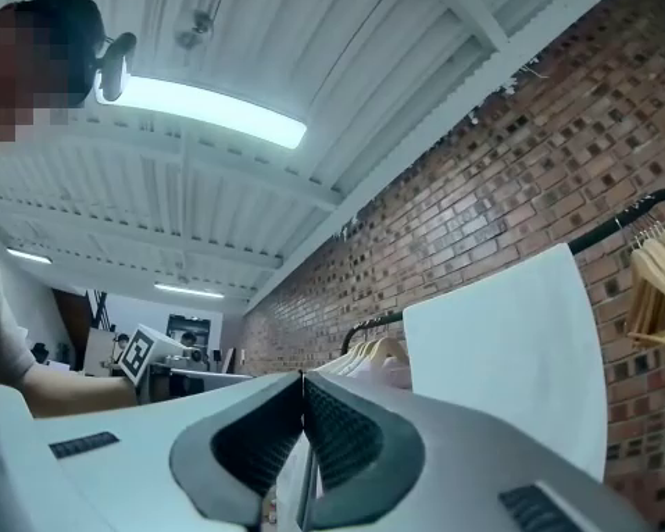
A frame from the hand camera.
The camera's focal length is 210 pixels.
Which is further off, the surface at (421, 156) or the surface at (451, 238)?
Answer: the surface at (421, 156)
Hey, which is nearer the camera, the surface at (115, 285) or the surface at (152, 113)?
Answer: the surface at (152, 113)
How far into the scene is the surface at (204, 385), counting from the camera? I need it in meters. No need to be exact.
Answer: 0.18 meters
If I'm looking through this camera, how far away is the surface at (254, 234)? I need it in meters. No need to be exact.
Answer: 2.48 meters
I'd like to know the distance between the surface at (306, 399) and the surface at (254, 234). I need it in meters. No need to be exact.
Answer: 2.61 meters
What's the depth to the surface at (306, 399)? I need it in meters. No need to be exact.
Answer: 0.10 meters
